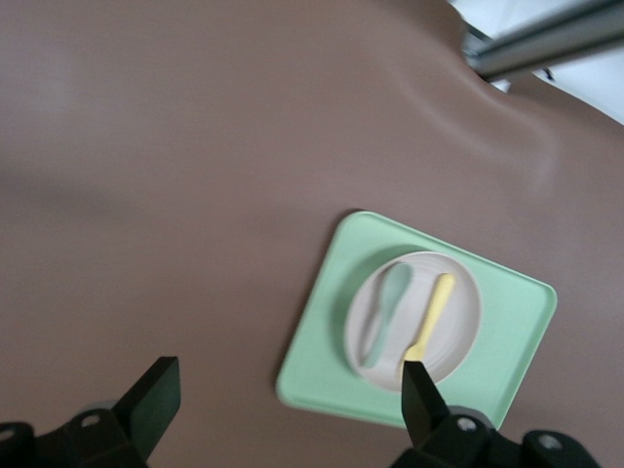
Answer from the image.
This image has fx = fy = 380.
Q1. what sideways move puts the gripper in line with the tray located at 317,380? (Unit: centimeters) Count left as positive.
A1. -1.3

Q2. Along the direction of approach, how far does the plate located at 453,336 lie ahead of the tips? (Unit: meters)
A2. 0.354

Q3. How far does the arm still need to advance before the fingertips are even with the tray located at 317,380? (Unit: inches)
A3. 12.3

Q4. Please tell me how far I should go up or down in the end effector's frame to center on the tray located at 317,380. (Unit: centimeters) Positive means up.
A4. -15.1

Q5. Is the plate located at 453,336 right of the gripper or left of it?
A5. right

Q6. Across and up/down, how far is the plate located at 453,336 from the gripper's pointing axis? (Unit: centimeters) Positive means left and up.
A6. -20.4, -10.7

